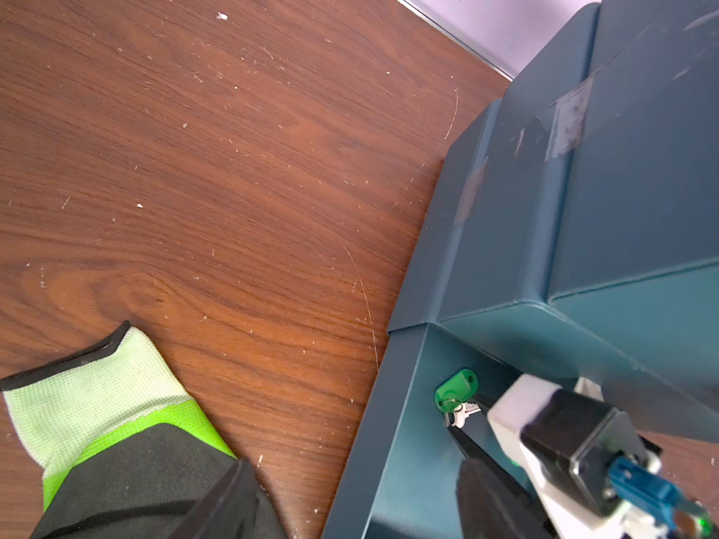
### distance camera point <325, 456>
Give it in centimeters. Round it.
22 cm.

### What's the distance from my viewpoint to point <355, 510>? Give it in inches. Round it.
7 in.

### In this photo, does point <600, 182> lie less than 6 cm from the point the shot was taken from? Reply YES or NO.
NO.

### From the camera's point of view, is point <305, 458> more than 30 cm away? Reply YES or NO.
NO.

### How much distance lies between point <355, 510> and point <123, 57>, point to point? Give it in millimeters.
351 mm.

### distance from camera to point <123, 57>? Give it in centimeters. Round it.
24 cm.

